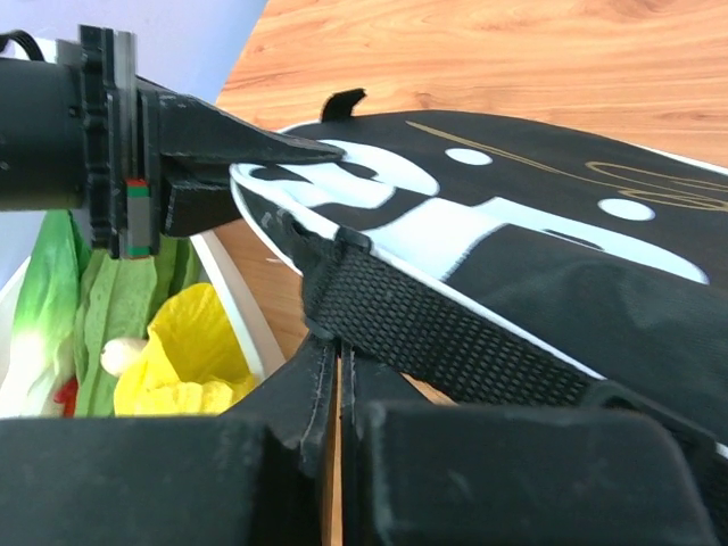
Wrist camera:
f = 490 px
If I'm looking through this camera, how far away is the surface at <654, 360>?
97mm.
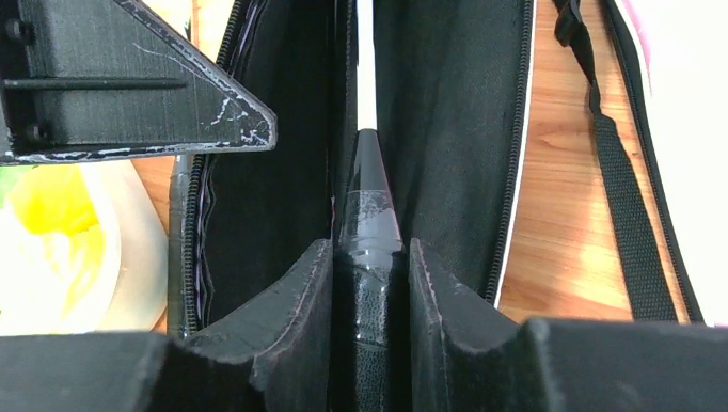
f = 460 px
If I'm looking through this camera, how far away is the surface at <62, 36>?
141mm.
